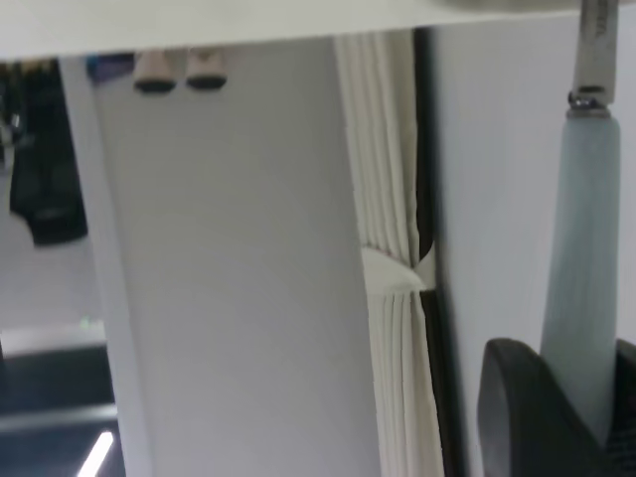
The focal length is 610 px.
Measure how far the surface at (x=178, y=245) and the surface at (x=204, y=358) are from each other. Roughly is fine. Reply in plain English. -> About 22 cm.
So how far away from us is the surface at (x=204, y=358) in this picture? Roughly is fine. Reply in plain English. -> About 115 cm from the camera.
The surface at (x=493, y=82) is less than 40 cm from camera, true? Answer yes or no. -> no
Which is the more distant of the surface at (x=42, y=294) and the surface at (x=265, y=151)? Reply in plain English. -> The surface at (x=42, y=294) lies farther out.
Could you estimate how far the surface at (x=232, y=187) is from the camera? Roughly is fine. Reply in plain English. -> About 113 cm from the camera.
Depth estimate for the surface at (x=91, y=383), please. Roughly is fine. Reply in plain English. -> 282 cm or so.
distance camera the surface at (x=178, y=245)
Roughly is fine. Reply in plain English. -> Its depth is about 112 cm.
